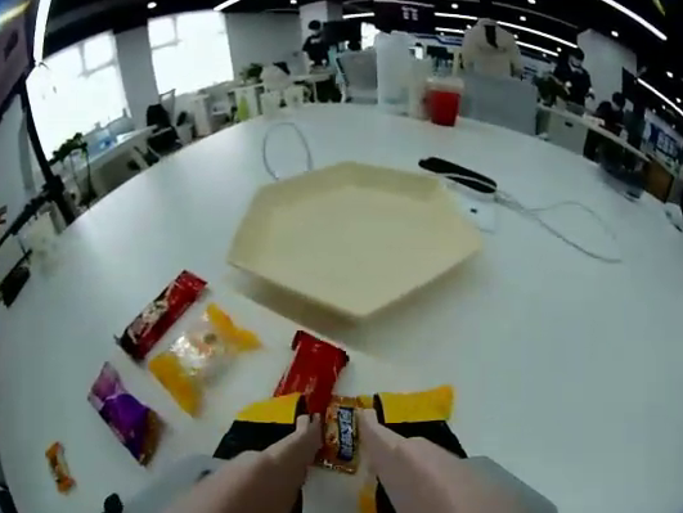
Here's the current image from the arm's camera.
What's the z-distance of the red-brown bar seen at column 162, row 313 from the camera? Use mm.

180 millimeters

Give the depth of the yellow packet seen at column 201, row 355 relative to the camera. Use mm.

145 millimeters

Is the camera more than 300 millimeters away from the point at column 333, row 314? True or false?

false

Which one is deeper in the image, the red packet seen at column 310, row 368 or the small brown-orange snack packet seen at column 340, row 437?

the red packet

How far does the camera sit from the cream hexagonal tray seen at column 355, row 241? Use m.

0.243 meters

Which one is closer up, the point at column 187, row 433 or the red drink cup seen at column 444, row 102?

the point at column 187, row 433

